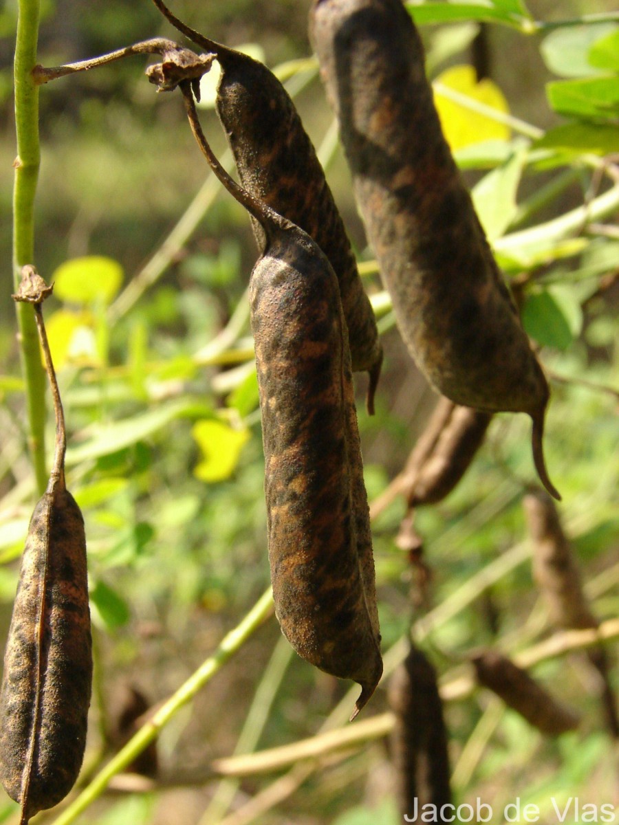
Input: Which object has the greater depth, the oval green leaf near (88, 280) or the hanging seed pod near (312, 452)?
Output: the oval green leaf
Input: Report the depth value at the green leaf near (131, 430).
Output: 152 millimetres
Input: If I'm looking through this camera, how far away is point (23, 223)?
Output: 105 millimetres
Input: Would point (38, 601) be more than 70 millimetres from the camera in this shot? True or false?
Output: true
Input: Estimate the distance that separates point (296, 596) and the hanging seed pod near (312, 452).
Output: 12 millimetres
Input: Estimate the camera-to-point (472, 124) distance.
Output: 169 millimetres
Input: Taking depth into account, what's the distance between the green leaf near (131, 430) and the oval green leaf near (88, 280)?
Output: 43 millimetres
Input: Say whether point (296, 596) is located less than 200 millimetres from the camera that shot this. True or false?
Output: true
